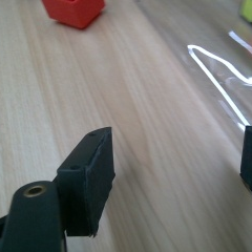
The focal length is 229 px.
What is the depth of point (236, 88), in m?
0.14
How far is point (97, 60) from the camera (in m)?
0.15
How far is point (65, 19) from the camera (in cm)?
16.2
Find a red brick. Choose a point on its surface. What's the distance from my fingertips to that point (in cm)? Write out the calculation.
Where the fingertips would meet: pixel (176, 139), depth: about 11.2 cm
Red brick: pixel (73, 12), depth: about 15.4 cm
Ahead = object depth - fingertip depth = 15.4 - 11.2 = 4.2 cm
Right of the fingertips: about -6.7 cm
Down from the fingertips: about -8.4 cm
Distance = sqrt(ahead^2 + right^2 + down^2) = sqrt(4.2^2 + (-6.7)^2 + (-8.4)^2) = 11.5 cm
